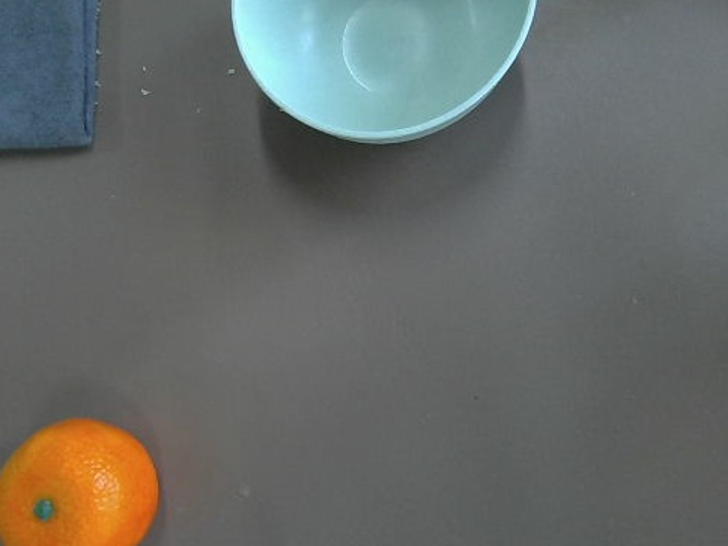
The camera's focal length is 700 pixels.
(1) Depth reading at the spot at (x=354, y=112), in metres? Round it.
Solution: 0.34 m
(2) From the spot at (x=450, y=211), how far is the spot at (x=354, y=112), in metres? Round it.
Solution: 0.07 m
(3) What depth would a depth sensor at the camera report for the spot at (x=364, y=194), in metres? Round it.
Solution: 0.36 m
